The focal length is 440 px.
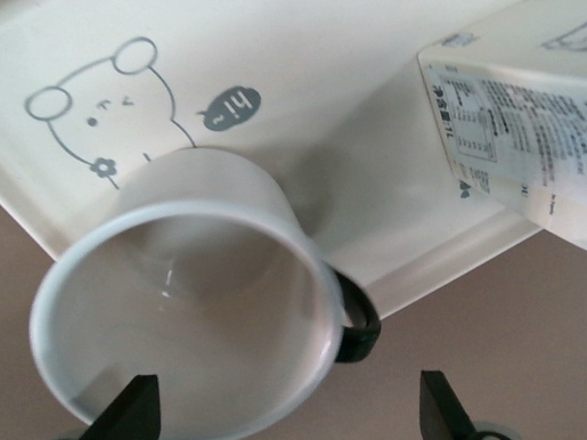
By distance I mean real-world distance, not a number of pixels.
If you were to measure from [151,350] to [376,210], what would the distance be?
13.0 cm

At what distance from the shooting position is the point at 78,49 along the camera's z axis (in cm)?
18.4

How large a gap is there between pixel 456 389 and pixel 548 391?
3.28 inches

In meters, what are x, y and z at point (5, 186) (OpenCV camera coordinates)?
(-0.126, -0.015, 0.199)

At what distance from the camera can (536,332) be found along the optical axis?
29.8cm

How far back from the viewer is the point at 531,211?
7.00 inches

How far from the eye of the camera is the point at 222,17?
0.188m

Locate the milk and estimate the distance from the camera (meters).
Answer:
(568, 131), 0.138 meters

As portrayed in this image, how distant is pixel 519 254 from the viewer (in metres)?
0.268

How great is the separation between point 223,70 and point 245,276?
0.103 meters

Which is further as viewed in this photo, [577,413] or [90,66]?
[577,413]

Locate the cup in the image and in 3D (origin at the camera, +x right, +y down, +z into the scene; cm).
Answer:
[186, 302], at (-5.4, 4.2, 22.9)

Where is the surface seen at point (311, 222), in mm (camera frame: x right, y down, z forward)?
(10, 1, 234)

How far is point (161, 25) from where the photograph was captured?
0.186m

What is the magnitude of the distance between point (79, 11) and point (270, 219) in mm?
118

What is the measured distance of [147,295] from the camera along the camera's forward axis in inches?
8.54

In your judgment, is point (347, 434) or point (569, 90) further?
point (347, 434)

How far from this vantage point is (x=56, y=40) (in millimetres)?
182
